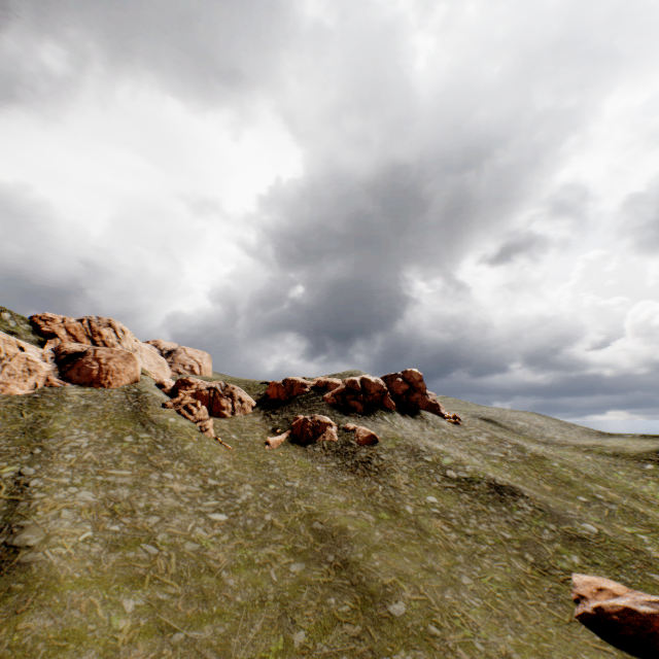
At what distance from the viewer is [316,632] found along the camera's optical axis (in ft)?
61.5

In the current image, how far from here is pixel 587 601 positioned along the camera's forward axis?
2328cm

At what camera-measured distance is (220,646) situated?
17.2 m

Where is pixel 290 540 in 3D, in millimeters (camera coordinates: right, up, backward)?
(-3052, -16646, -26047)

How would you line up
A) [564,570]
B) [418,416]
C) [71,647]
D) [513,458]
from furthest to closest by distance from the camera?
[418,416] > [513,458] > [564,570] > [71,647]

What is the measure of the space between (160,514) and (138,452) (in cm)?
897

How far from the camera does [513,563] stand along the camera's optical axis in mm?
26688

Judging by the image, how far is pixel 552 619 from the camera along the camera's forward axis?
71.6 feet

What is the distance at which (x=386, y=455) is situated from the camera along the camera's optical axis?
39719 mm

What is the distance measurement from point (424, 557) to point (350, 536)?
231 inches

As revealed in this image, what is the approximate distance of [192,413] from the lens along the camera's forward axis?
42.6 m

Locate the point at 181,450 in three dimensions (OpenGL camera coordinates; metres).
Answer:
(-15.60, -12.77, -34.78)

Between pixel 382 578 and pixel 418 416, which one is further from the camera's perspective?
pixel 418 416

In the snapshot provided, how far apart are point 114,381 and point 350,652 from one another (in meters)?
42.0

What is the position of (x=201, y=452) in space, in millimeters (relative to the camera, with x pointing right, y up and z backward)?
(-13909, -13350, -35750)

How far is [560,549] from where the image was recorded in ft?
93.7

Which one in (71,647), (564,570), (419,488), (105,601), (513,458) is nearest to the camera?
(71,647)

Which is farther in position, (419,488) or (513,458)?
(513,458)

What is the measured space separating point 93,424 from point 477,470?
4302 cm

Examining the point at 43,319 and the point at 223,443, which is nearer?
the point at 223,443

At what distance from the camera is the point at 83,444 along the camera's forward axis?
101 feet

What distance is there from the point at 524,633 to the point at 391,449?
21.7 meters

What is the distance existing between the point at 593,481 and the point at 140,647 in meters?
49.8
